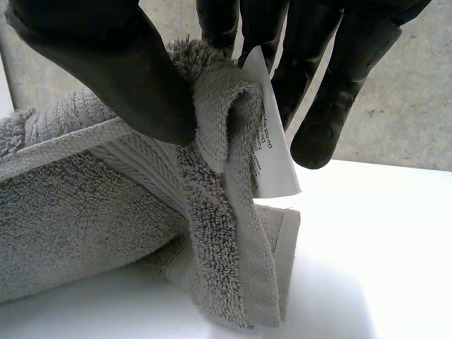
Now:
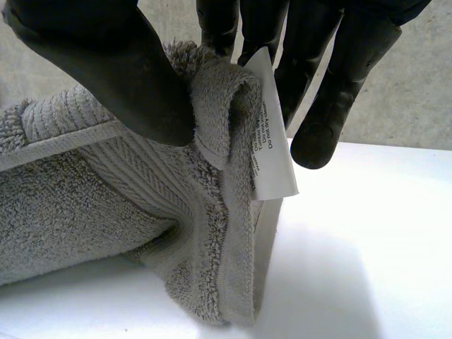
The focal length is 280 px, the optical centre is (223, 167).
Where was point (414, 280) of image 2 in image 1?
[439, 315]
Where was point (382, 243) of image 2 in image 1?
[403, 273]
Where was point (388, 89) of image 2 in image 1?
[404, 111]
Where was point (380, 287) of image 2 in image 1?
[404, 321]
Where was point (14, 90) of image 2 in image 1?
[35, 102]
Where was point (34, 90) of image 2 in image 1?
[55, 103]
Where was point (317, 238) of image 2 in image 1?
[337, 266]
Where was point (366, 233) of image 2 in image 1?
[386, 262]
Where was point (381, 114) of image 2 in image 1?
[396, 135]
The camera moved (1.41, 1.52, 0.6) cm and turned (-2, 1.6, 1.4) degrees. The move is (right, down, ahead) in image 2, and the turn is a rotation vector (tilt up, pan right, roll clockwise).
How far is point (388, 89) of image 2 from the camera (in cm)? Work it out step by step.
Match in image 1: (404, 111)
Lens distortion: small
Without the rotation = (404, 111) rotated by (2, -1.6, -1.4) degrees = (393, 98)
Shift in y = 98 - 89 = 9 px, too small to triangulate
Depth by eye ≈ 54.5 cm
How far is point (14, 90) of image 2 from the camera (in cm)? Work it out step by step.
Match in image 1: (35, 102)
Lens distortion: small
Without the rotation = (35, 102) rotated by (2, -1.6, -1.4) degrees = (20, 95)
Shift in x = 20 - 14 = 6 px, too small to triangulate
Depth by eye ≈ 79.2 cm
